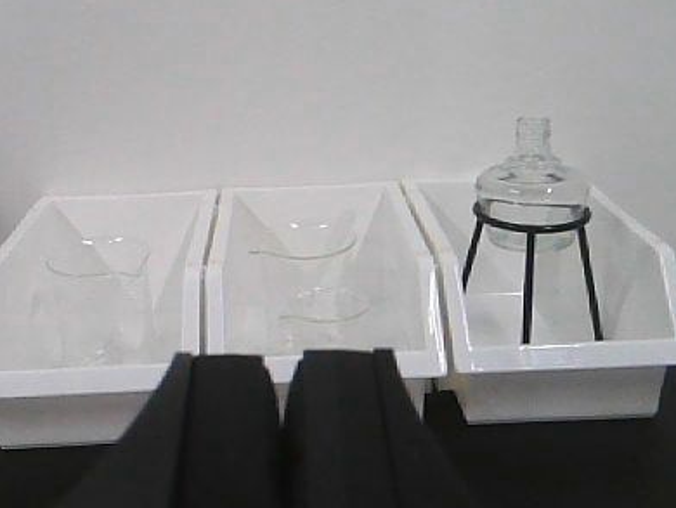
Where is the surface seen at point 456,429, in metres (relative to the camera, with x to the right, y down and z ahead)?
(0.078, 0.116, 0.591)

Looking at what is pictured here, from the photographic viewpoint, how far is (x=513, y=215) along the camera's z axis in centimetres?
59.2

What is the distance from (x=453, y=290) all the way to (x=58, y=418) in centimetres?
27.1

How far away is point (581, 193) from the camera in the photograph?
60.2cm

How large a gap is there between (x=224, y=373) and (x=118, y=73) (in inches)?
24.78

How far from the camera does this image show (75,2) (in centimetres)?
66.6

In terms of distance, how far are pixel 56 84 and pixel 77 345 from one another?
22.5 centimetres

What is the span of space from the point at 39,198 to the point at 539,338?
427mm

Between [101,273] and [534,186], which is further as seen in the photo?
[101,273]

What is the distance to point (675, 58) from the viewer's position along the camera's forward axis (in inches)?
28.52

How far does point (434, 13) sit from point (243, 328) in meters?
0.305

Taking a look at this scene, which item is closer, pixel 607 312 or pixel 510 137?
pixel 607 312

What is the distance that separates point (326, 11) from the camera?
0.685 metres

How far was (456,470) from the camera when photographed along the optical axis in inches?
21.64

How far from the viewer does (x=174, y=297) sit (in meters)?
0.649

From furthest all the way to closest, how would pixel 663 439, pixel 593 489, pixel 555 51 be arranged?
pixel 555 51
pixel 663 439
pixel 593 489

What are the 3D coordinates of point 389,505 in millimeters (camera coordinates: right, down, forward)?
(5, 24, 85)

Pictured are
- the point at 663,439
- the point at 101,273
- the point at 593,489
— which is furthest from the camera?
the point at 101,273

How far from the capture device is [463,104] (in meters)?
0.726

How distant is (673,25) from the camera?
713 mm

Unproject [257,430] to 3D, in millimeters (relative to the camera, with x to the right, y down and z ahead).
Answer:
(-9, 20, 97)

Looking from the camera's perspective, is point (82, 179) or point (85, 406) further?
point (82, 179)

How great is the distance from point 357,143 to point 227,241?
17.1 centimetres
